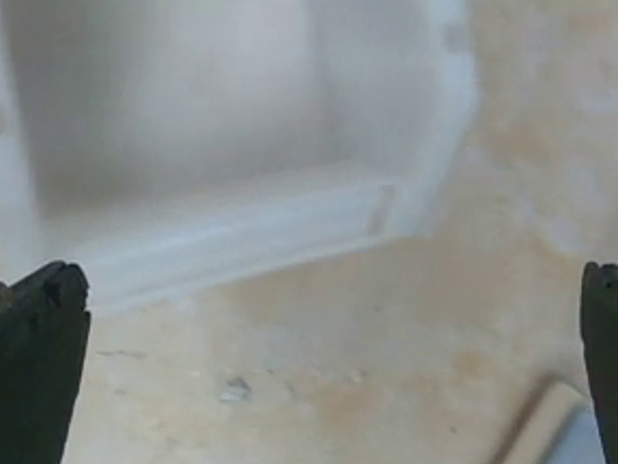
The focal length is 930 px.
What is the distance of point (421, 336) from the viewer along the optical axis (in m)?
0.33

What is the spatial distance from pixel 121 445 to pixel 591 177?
191mm

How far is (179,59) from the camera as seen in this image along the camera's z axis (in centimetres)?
28.1

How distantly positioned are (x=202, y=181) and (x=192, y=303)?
3.8 centimetres

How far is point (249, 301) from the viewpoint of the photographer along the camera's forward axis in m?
0.30

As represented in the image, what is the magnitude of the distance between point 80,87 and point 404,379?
146 millimetres

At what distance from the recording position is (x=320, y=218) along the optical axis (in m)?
0.26

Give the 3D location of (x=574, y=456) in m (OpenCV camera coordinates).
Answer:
(0.097, 0.081, 0.344)

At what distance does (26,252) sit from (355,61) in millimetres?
120

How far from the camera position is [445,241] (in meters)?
0.32

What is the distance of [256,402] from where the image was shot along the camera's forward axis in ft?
1.00

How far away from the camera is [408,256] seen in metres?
0.32

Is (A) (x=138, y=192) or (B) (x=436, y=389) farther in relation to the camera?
(B) (x=436, y=389)

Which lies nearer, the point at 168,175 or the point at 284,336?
the point at 168,175

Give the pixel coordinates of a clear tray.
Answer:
(428, 22)

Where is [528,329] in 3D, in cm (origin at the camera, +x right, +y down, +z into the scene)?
(8.0, 3.5, 34.1)

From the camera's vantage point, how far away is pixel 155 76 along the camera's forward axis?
279 mm
